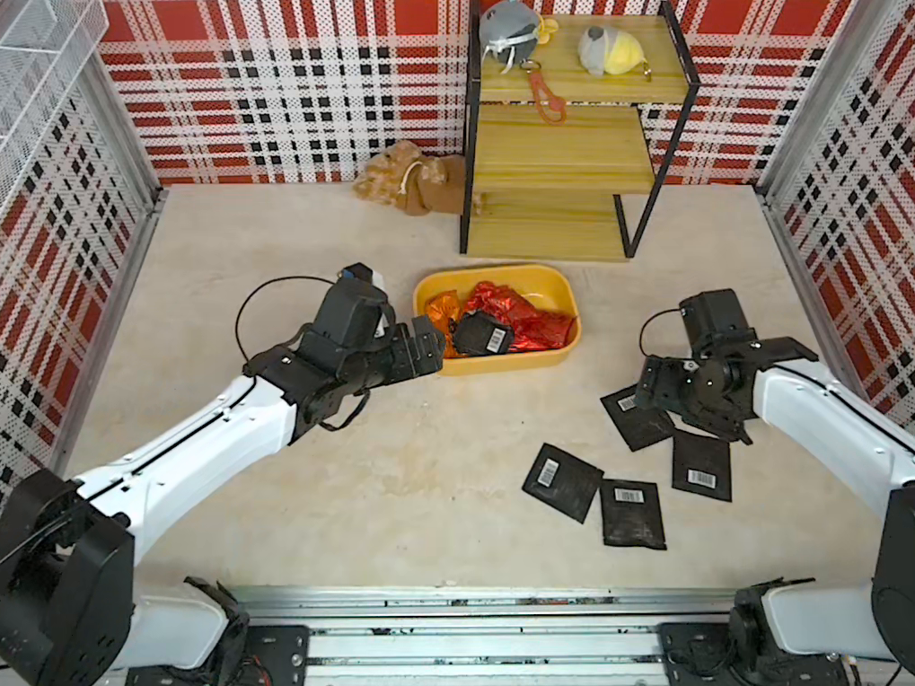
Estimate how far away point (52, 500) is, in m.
0.436
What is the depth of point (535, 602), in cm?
81.6
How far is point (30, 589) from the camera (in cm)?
44.3
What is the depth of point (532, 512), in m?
0.867
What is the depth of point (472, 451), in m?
0.927
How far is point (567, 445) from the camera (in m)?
0.923
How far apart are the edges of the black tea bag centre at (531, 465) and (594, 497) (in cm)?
9.2
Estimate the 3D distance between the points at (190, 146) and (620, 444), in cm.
90.7
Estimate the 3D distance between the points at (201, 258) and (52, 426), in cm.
34.3
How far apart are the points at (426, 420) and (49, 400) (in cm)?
55.8
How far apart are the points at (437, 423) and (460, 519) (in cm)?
13.4
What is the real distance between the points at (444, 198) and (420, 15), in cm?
29.1
